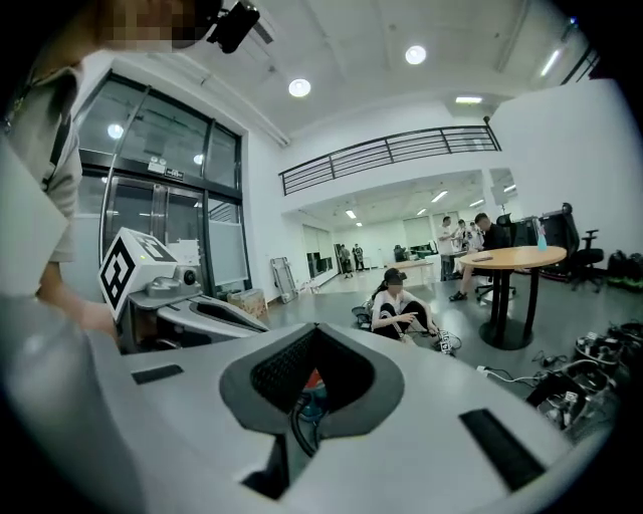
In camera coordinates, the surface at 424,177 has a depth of 111 inches.
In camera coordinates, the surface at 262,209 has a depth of 140 inches.
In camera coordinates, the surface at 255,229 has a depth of 129 inches.
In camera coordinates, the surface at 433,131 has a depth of 103 inches.
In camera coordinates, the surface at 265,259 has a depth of 135 inches.
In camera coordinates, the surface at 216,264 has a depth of 102 inches.
